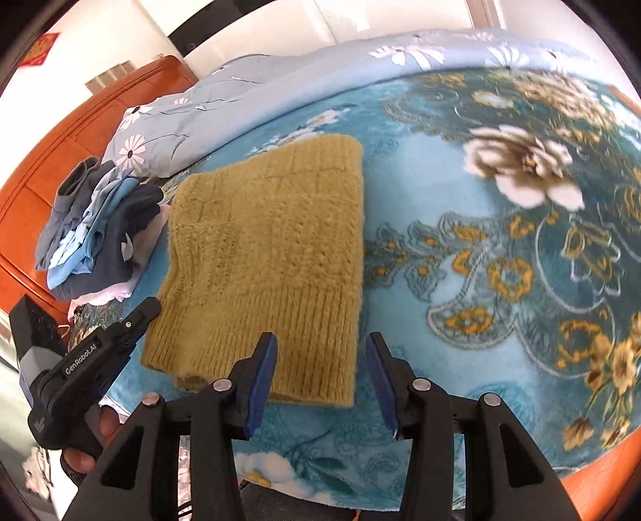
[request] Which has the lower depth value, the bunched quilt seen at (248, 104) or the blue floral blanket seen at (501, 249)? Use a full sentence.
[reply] Of the bunched quilt seen at (248, 104) and the blue floral blanket seen at (501, 249), the camera is closer to the blue floral blanket.
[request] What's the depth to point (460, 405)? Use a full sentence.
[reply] The image puts point (460, 405) at a depth of 0.068 m.
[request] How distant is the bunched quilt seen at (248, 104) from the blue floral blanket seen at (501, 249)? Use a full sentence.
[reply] Measured point to point, the blue floral blanket seen at (501, 249) and the bunched quilt seen at (248, 104) are 0.731 m apart.
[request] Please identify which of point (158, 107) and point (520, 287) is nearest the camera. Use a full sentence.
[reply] Comparing point (158, 107) and point (520, 287), the smaller distance from the camera belongs to point (520, 287).
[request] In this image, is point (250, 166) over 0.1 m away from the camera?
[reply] yes
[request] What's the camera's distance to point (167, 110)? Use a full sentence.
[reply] Point (167, 110) has a depth from the camera of 0.664 m.
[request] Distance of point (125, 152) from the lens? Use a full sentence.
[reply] From the viewpoint of this photo, point (125, 152) is 0.593 m away.
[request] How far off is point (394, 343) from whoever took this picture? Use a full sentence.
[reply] As far as I can tell, point (394, 343) is 0.157 m from the camera.
